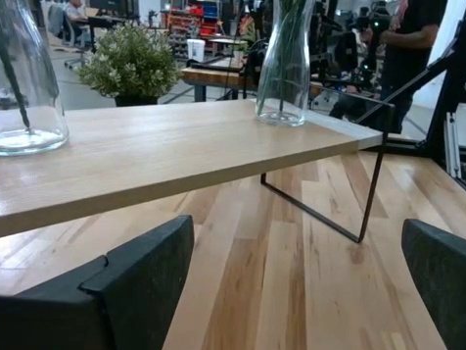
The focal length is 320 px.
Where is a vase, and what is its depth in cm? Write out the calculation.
Location: (284, 81)
Endpoints: (264, 58), (309, 64)
Apparent size = sqrt((309 - 264)**2 + (64 - 58)**2) = 45 px
True size ~ 4.8 cm
Depth = focal length * true size / apparent size = 320 * 4.8 / 45 = 34.1 cm
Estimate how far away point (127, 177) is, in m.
0.20
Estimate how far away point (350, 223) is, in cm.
45.8
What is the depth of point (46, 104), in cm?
22.2
